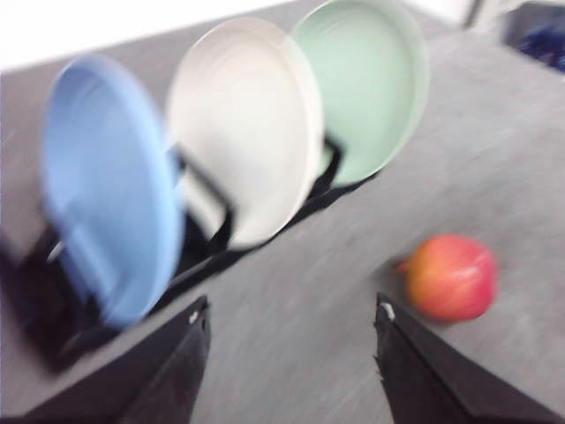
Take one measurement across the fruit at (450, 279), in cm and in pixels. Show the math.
Real span ≈ 8.0 cm
Opposite edges: (439, 234), (461, 320)
Apparent span = √((461 − 439)² + (320 − 234)²) = 89 px
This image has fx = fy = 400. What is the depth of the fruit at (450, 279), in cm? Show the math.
Distance = focal length × real span ÷ apparent span = 400 × 8.0 ÷ 89 = 36.0 cm
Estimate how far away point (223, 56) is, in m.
0.398
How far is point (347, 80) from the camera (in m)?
0.478
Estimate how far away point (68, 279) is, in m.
0.356
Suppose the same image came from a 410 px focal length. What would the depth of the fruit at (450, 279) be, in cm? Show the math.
Distance = focal length × real span ÷ apparent span = 410 × 8.0 ÷ 89 = 36.9 cm
